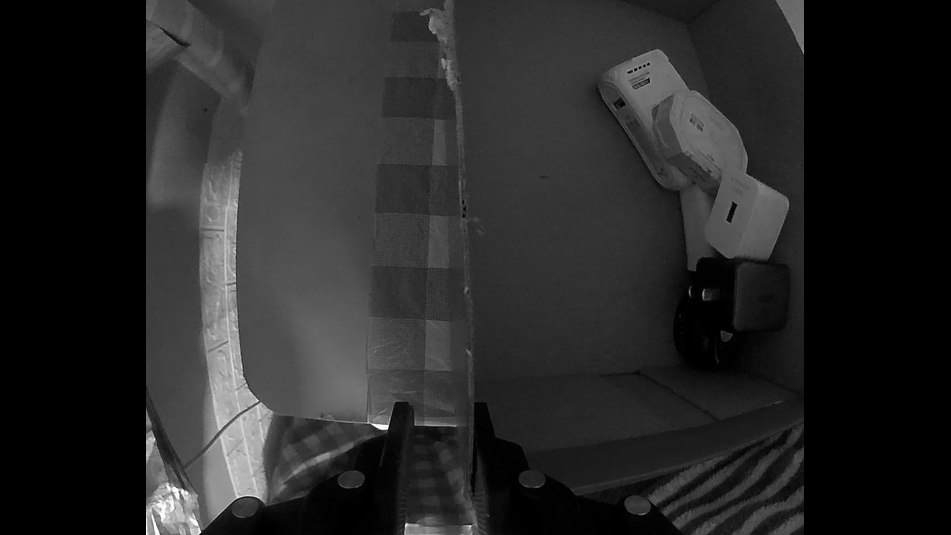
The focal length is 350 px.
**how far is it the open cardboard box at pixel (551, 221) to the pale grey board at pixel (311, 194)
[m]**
approx. 0.135 meters

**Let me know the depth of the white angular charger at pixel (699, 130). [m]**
approx. 0.160 meters

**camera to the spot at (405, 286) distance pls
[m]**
approx. 0.185 meters

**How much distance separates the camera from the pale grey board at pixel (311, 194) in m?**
approx. 0.178 meters

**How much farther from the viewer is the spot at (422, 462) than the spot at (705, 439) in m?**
approx. 0.578 meters

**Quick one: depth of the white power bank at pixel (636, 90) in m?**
approx. 0.176 meters

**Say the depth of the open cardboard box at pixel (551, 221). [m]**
approx. 0.197 meters

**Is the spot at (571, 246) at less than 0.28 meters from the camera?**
yes

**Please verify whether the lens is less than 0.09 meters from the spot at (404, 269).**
no

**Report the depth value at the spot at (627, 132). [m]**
approx. 0.197 meters

